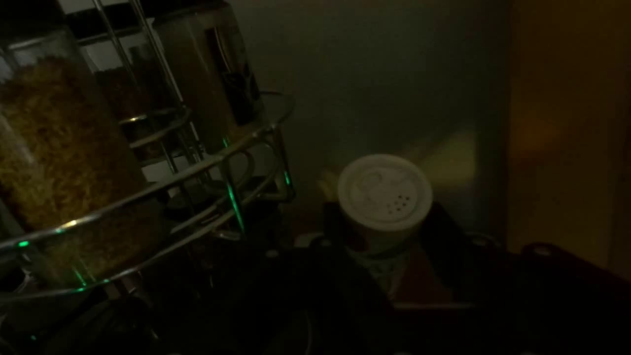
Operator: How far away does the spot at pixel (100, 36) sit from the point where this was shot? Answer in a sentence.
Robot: The spot at pixel (100, 36) lies at roughly 19 cm from the camera.
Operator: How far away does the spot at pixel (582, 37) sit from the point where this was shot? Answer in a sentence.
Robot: The spot at pixel (582, 37) lies at roughly 14 cm from the camera.
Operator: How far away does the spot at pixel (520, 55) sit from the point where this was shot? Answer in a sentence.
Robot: The spot at pixel (520, 55) lies at roughly 15 cm from the camera.
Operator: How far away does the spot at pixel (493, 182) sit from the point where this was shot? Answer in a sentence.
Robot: The spot at pixel (493, 182) lies at roughly 29 cm from the camera.
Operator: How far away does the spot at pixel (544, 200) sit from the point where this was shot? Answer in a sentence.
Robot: The spot at pixel (544, 200) lies at roughly 17 cm from the camera.
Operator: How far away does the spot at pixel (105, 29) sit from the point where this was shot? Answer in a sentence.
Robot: The spot at pixel (105, 29) lies at roughly 19 cm from the camera.
